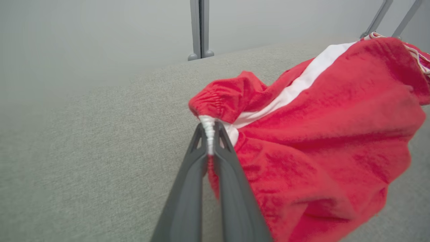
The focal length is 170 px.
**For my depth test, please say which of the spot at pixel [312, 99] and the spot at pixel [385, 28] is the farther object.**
The spot at pixel [385, 28]

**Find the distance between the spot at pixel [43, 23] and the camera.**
40.3cm

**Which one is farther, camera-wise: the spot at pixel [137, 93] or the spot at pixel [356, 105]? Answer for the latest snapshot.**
The spot at pixel [137, 93]

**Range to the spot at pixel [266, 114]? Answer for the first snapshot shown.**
13.6cm

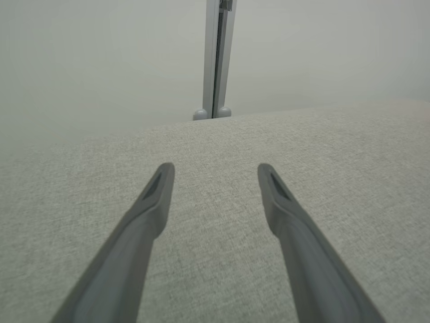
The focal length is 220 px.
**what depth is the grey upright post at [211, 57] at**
51.1cm

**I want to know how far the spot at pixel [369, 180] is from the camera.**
19.0cm

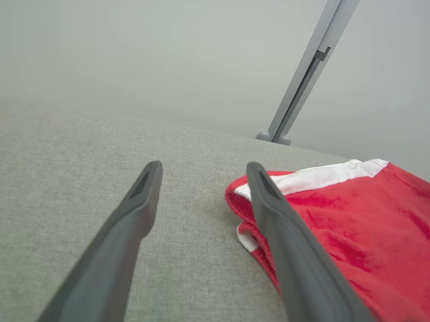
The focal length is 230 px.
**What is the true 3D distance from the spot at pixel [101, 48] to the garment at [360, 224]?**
61.8cm

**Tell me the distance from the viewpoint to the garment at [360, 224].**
22.3cm

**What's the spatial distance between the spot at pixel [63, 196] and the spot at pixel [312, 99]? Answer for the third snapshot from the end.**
25.0cm

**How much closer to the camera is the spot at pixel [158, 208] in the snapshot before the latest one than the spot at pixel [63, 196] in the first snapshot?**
6.6cm

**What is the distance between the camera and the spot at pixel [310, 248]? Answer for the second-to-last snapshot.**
6.4cm

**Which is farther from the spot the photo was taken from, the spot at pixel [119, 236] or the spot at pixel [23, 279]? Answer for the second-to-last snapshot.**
The spot at pixel [23, 279]

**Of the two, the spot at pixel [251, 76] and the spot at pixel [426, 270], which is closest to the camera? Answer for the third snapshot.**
The spot at pixel [426, 270]

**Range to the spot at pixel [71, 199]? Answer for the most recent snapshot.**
19.2cm

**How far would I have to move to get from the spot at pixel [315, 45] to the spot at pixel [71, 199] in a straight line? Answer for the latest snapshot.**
60.4cm

